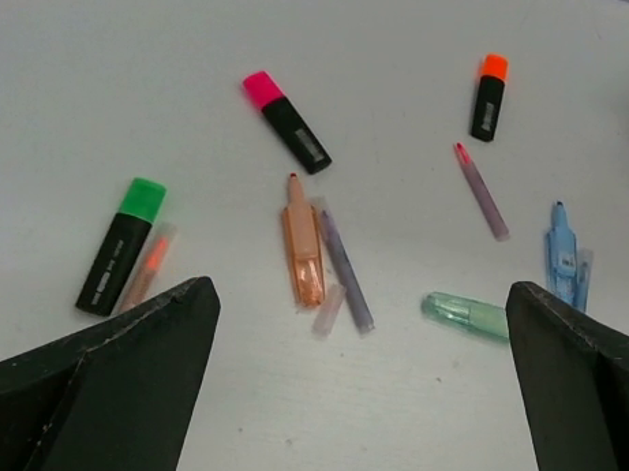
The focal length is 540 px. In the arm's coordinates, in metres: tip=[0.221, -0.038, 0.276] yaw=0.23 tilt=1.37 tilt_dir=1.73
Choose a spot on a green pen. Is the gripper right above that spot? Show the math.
Green pen: at (480, 318)
Where the gripper would land: (254, 420)
Gap right in the image ≈ 0.176 m
Gap up in the image ≈ 0.087 m
Image right, in the arm's axes = (cos(yaw), sin(yaw)) = (cos(0.23), sin(0.23)) = (0.974, 0.228)
Image up, in the arm's axes = (-sin(yaw), cos(yaw)) = (-0.228, 0.974)
Move = gap right × image right + gap up × image up = 0.176 × (0.974, 0.228) + 0.087 × (-0.228, 0.974) = (0.152, 0.125) m
Goal = tip + move = (0.221, -0.038) + (0.152, 0.125) = (0.373, 0.087) m
Distance to move = √(0.152² + 0.125²) = 0.197 m
Lined up (within 0.02 m)? 0.197 ≥ 0.02, so no
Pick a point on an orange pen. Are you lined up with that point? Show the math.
Orange pen: at (299, 216)
Where the gripper would land: (254, 420)
Gap right in the image ≈ 0.018 m
Gap up in the image ≈ 0.157 m
Image right, in the arm's axes = (cos(yaw), sin(yaw)) = (cos(0.23), sin(0.23)) = (0.974, 0.228)
Image up, in the arm's axes = (-sin(yaw), cos(yaw)) = (-0.228, 0.974)
Move = gap right × image right + gap up × image up = 0.018 × (0.974, 0.228) + 0.157 × (-0.228, 0.974) = (-0.018, 0.157) m
Goal = tip + move = (0.221, -0.038) + (-0.018, 0.157) = (0.203, 0.119) m
Distance to move = √((-0.018)² + 0.157²) = 0.158 m
Lined up (within 0.02 m)? 0.158 ≥ 0.02, so no
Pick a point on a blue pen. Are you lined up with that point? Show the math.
Blue pen: at (560, 236)
Where the gripper would land: (254, 420)
Gap right in the image ≈ 0.261 m
Gap up in the image ≈ 0.173 m
Image right, in the arm's axes = (cos(yaw), sin(yaw)) = (cos(0.23), sin(0.23)) = (0.974, 0.228)
Image up, in the arm's axes = (-sin(yaw), cos(yaw)) = (-0.228, 0.974)
Move = gap right × image right + gap up × image up = 0.261 × (0.974, 0.228) + 0.173 × (-0.228, 0.974) = (0.215, 0.228) m
Goal = tip + move = (0.221, -0.038) + (0.215, 0.228) = (0.436, 0.190) m
Distance to move = √(0.215² + 0.228²) = 0.313 m
Lined up (within 0.02 m)? 0.313 ≥ 0.02, so no
